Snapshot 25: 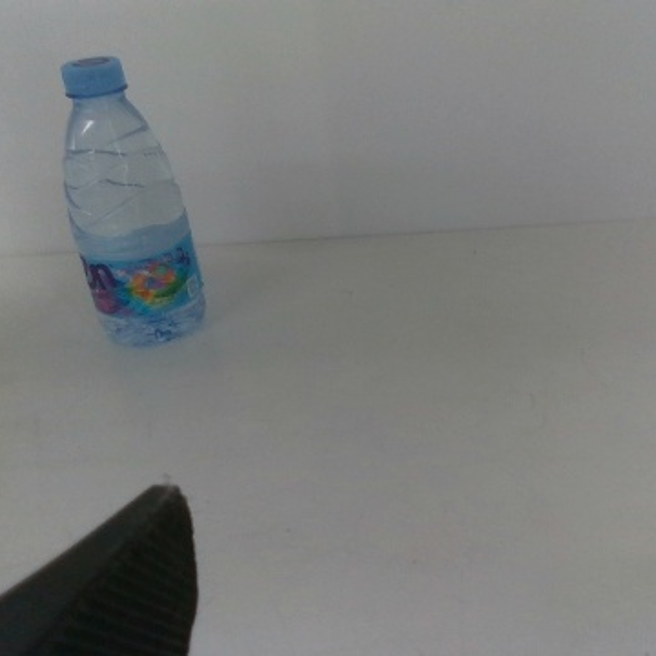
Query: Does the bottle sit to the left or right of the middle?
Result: left
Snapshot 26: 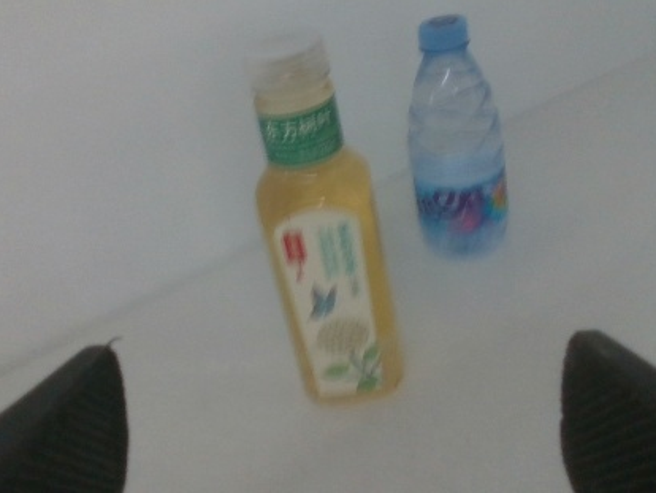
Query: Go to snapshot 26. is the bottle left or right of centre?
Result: right
